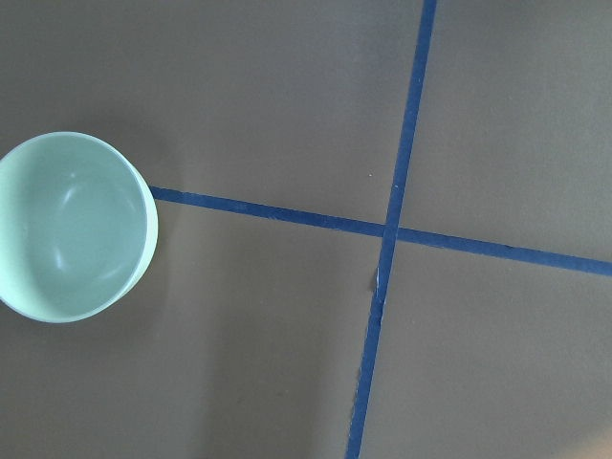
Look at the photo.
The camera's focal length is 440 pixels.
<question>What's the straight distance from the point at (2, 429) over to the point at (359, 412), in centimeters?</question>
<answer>about 29.7 cm</answer>
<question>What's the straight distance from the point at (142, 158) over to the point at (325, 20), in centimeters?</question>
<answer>about 18.8 cm</answer>
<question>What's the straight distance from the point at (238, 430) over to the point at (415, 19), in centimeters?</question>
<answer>about 35.2 cm</answer>
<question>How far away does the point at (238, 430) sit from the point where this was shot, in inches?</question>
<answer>about 13.6 in</answer>
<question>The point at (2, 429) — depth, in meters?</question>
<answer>about 0.366 m</answer>
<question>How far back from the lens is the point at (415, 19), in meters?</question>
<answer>about 0.350 m</answer>
